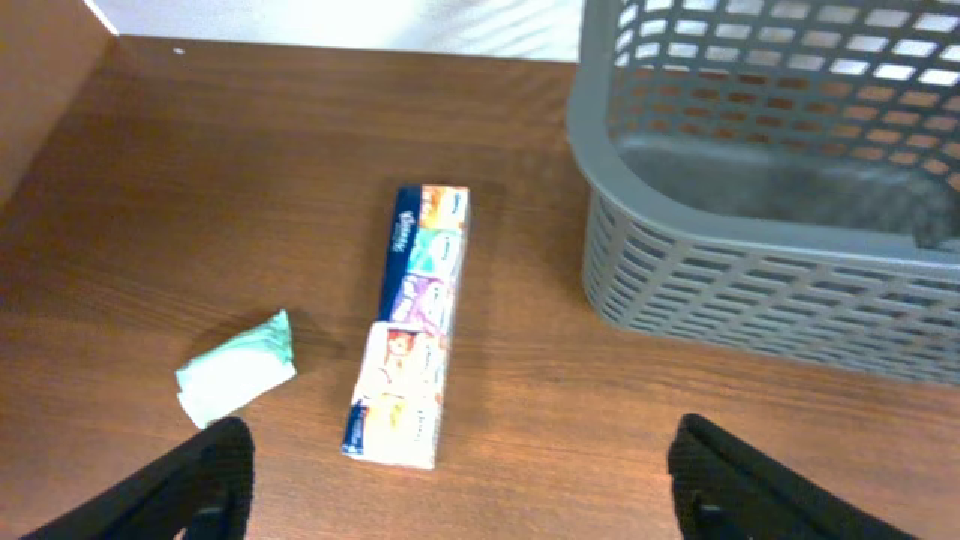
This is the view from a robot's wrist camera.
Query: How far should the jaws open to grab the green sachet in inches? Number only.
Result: 2.4
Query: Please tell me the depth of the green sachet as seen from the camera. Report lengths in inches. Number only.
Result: 17.6
